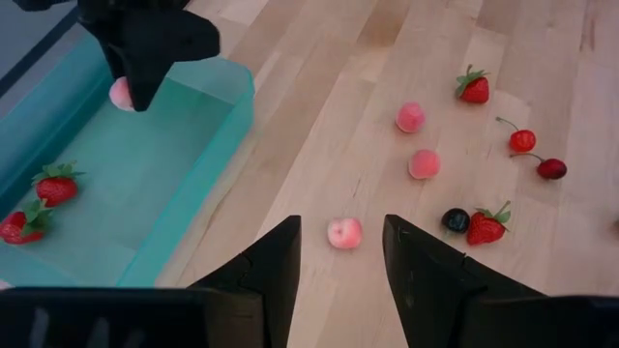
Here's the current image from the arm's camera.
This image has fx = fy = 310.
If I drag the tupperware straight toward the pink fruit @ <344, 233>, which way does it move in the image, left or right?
right
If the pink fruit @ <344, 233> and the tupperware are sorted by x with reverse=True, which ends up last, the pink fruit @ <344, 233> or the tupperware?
the tupperware
